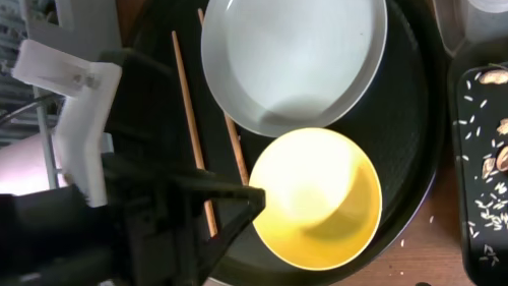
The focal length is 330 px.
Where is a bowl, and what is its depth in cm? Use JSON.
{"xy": [316, 225], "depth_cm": 32.5}
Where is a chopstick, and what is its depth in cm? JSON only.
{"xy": [198, 156], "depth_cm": 36.8}
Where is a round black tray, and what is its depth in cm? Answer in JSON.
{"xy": [394, 122], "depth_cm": 29.6}
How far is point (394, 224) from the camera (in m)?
0.292
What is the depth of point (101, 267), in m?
0.166
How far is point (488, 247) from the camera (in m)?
0.277
